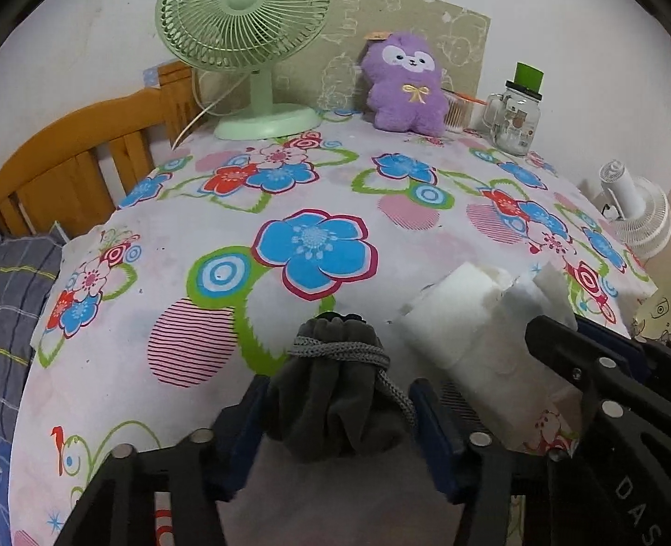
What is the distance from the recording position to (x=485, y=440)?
65 millimetres

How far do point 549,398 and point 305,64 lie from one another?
1.935 ft

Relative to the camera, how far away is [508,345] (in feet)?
0.380

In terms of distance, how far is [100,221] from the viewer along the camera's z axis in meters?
0.562

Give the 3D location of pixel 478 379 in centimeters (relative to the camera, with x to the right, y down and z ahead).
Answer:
(6.4, 4.6, 11.0)

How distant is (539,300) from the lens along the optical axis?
0.329 ft

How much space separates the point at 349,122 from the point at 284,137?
0.435 feet

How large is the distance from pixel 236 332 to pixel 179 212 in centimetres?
15.0

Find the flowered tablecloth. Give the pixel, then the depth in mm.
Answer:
(308,252), 192 mm

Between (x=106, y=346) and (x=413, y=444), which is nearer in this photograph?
(x=413, y=444)

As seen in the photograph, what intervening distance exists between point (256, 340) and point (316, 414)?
66 millimetres

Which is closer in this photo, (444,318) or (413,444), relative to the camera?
(413,444)

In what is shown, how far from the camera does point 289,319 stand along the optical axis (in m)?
0.154

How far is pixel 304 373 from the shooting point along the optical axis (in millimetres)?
99

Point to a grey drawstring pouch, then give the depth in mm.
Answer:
[336,392], 94 mm

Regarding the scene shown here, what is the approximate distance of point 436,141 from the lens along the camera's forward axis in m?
0.400

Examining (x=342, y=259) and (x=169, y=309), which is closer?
(x=169, y=309)

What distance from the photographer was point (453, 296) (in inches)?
5.39

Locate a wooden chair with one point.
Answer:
[80,168]

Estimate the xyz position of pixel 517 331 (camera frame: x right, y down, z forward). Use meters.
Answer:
(0.087, 0.026, 0.115)
